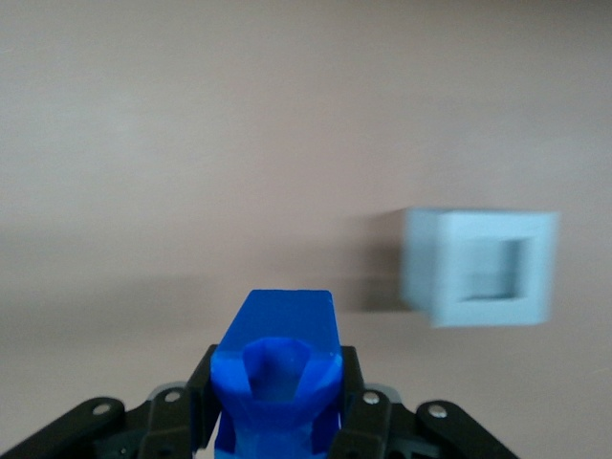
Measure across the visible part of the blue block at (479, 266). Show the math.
True span: about 9.2 cm
Edge pixels: (477, 326), (481, 211)
Span in the image = sqrt((481 - 477)^2 + (326 - 211)^2) = 115 px
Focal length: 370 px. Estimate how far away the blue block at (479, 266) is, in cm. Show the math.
Distance from the camera = focal length * true span / span in the image = 370 * 9.2 / 115 = 29.6 cm
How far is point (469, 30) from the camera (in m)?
0.348
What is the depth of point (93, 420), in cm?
9.4
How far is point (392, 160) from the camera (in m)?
0.352
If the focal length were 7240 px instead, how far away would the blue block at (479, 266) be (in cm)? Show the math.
Distance from the camera = focal length * true span / span in the image = 7240 * 9.2 / 115 = 579.2 cm
